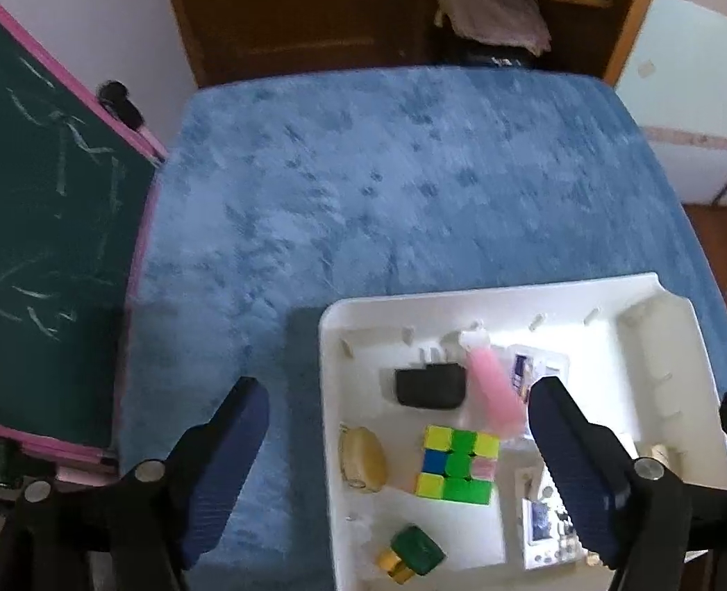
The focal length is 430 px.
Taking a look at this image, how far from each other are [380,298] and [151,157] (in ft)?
1.806

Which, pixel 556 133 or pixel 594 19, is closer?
pixel 556 133

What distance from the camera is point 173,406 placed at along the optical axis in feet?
1.156

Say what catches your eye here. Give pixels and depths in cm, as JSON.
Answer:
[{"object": "pink bottle", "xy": [490, 387], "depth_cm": 30.8}, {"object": "black charger", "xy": [428, 385], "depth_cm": 33.2}, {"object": "blue table", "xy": [393, 196], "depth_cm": 44.1}, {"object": "colour cube", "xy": [457, 464], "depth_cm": 27.6}, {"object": "white tray", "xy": [678, 356], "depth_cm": 29.6}]

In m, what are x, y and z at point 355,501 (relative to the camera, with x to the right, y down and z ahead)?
(-0.009, 0.163, 0.313)

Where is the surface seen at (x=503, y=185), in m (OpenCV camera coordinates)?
(0.154, -0.122, 0.444)

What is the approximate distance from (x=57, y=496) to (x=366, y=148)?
1.516 feet

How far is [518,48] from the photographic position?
37.57 inches

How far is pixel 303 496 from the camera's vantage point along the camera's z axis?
0.317 metres

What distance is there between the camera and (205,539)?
0.076 m

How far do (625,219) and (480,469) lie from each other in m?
0.336

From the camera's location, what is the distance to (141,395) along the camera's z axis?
35.8 cm

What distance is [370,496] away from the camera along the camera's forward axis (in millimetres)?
314

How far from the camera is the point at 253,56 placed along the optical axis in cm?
133.4

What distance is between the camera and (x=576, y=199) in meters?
0.432

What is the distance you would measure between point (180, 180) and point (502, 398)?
0.421m

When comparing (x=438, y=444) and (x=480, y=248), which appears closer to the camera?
(x=438, y=444)

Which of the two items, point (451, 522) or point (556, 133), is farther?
point (556, 133)
